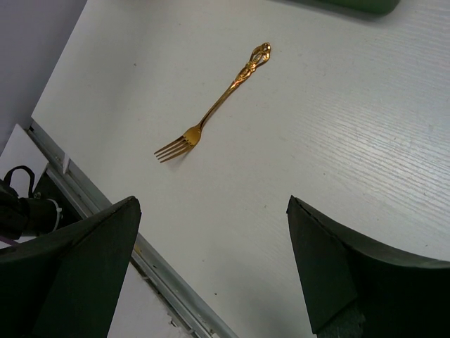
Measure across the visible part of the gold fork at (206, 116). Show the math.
Real size ≈ 20.5 cm
Edge pixels: (162, 162), (270, 50)
Size in the image = √((270 - 162)² + (162 - 50)²) = 156 px
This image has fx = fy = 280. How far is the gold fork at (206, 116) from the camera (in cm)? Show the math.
Depth = focal length · real size / size in the image = 280 · 20.5 / 156 = 36.8 cm
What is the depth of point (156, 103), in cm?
42.3
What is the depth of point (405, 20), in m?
0.27
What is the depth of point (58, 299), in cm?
7.6
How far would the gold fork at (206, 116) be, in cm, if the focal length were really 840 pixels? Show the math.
Depth = focal length · real size / size in the image = 840 · 20.5 / 156 = 110.4 cm
